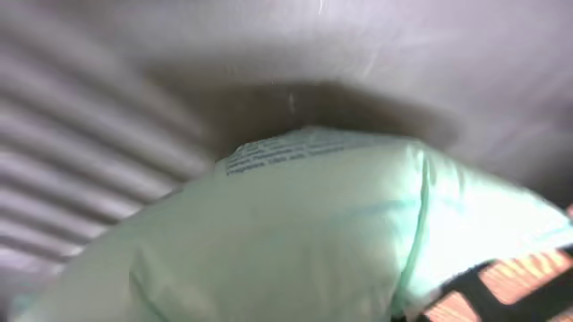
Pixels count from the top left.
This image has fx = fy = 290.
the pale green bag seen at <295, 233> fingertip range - 0.9 in
